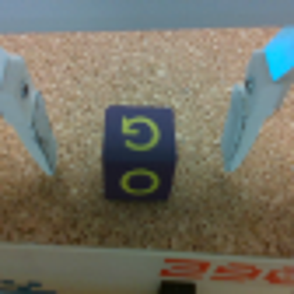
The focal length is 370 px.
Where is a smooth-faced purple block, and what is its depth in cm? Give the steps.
Location: (138, 155)
Edges: (138, 106), (138, 197)
Apparent size = 197 - 106 = 91 px
Physical size ≈ 4.6 cm
Distance = focal length × physical size / apparent size = 370 × 4.6 / 91 = 18.7 cm
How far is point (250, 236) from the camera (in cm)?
18.7
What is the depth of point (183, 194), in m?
0.199
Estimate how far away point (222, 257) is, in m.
0.182
